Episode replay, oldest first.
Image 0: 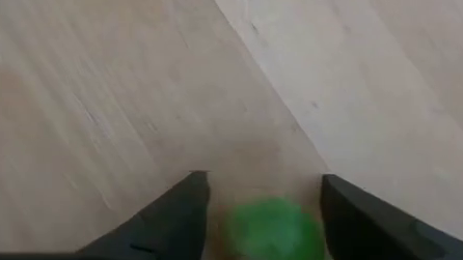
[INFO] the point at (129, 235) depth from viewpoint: 6.4 centimeters
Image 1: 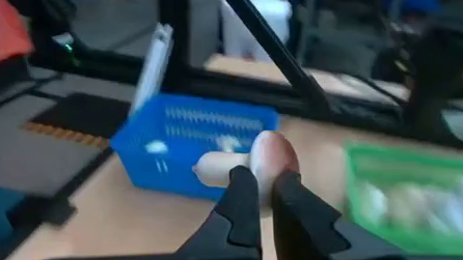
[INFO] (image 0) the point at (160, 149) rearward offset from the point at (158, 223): 4.4 centimeters
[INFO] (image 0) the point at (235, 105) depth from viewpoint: 11.4 centimeters
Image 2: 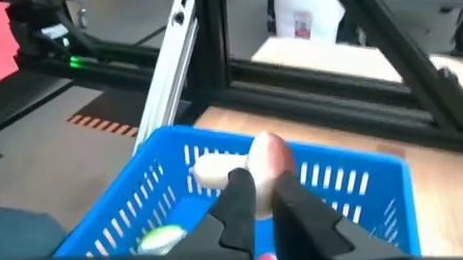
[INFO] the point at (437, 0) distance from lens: 205.7 centimeters
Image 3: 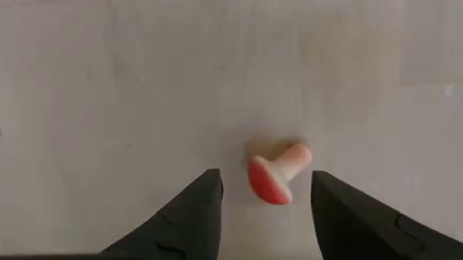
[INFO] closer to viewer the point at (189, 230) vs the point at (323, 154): the point at (189, 230)
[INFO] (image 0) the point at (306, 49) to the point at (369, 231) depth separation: 4.1 centimeters
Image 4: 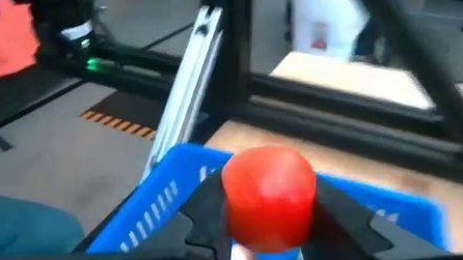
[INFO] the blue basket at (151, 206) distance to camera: 19.0 centimeters
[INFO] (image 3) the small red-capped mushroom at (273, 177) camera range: 16.7 centimeters
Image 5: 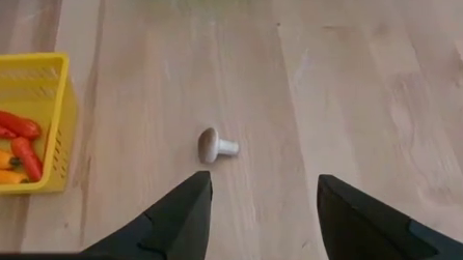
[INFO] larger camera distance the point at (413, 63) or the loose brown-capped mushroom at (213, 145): the point at (413, 63)
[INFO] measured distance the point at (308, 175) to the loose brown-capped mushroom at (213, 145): 8.8 centimeters
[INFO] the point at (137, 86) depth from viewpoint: 33.0 centimeters
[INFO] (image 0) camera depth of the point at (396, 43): 11.8 centimeters
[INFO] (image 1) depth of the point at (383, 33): 246.8 centimeters
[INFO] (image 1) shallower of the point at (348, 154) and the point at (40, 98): the point at (348, 154)
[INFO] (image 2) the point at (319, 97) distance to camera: 32.3 centimeters
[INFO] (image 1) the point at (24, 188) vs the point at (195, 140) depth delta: 112.5 centimeters
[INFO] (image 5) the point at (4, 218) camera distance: 27.6 centimeters
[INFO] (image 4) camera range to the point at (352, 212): 7.7 centimeters
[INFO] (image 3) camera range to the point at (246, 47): 16.4 centimeters
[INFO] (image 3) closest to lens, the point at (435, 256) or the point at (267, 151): the point at (435, 256)
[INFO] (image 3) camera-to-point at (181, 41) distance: 16.4 centimeters
